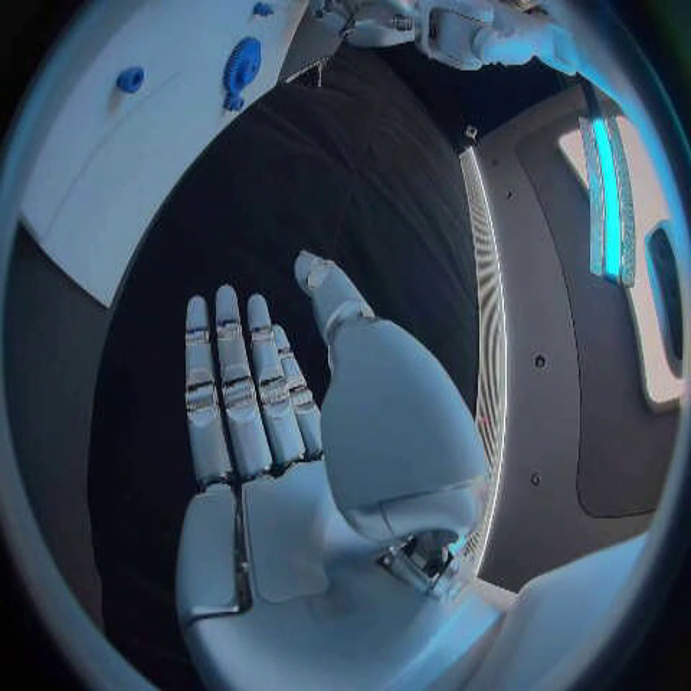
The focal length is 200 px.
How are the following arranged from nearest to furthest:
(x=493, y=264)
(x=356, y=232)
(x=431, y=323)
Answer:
1. (x=356, y=232)
2. (x=431, y=323)
3. (x=493, y=264)

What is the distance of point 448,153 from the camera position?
1.594m

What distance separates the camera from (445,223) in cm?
124.5

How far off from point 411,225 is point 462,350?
784 mm

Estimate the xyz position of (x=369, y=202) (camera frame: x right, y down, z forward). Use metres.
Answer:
(0.136, -0.531, 0.801)

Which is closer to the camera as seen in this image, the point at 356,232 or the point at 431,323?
the point at 356,232

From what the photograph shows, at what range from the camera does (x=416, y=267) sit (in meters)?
0.968

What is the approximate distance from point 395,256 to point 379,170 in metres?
0.408

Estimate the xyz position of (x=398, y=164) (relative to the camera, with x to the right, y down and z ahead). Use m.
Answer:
(0.359, -0.893, 0.970)

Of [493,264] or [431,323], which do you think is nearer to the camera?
[431,323]

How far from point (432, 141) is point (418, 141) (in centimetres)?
41.7

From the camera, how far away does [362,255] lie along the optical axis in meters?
0.759

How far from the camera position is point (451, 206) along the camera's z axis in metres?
1.368

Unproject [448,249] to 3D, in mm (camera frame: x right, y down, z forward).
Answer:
(791, -558, 1221)

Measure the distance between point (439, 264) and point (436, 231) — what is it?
21.0 cm

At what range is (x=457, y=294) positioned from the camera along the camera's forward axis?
1.233m

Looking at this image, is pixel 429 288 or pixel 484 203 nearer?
pixel 429 288

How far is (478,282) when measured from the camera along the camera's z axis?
5.016ft

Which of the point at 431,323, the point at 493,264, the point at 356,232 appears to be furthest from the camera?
the point at 493,264

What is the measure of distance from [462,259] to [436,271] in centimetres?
53.3

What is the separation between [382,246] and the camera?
2.719 ft

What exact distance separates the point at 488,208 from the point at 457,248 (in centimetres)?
88.2

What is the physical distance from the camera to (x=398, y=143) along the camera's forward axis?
1005 mm
